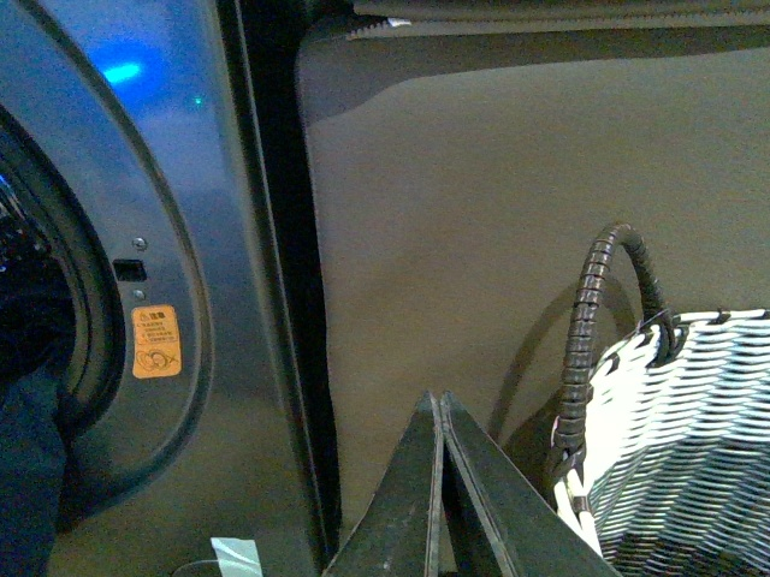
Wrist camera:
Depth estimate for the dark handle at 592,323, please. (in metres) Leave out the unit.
0.206
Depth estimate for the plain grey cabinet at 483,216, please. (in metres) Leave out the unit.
0.298
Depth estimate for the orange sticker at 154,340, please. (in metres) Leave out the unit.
0.344
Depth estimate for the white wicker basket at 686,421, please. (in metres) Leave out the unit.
0.371
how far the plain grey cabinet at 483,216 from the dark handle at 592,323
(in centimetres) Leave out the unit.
11.4
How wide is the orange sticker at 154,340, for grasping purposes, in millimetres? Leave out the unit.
35
